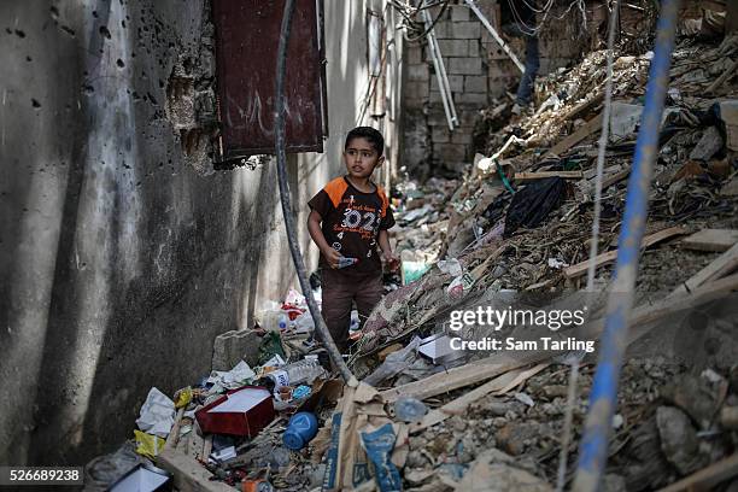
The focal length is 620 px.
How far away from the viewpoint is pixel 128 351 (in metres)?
3.04

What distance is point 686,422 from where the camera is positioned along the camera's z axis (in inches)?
81.0

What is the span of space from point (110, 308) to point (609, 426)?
2.21m

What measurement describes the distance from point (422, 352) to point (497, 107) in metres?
8.89

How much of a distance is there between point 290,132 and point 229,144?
0.55 meters

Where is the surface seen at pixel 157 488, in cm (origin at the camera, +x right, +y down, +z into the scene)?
(-94, 108, 277)

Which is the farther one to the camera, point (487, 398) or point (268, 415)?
point (268, 415)

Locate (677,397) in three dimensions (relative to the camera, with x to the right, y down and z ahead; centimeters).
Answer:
(106, 52, 213)

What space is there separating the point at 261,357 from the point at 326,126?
68.2 inches

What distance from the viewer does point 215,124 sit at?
3.84m

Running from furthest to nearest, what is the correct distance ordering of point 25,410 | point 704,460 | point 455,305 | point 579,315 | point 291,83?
point 291,83, point 455,305, point 579,315, point 25,410, point 704,460

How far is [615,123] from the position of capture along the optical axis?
520 centimetres

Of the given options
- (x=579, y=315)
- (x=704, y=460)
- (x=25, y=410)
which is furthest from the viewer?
(x=579, y=315)

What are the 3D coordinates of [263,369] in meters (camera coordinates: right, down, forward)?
(-0.68, 0.80, 4.02)

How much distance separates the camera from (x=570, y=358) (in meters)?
2.65

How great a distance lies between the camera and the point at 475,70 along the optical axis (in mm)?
11617

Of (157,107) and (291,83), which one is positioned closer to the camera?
(157,107)

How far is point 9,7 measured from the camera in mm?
2180

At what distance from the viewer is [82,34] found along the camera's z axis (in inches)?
101

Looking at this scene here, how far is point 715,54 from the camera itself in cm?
584

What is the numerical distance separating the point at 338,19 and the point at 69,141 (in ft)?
15.5

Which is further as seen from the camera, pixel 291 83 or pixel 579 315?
pixel 291 83

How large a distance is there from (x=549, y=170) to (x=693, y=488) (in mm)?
3615
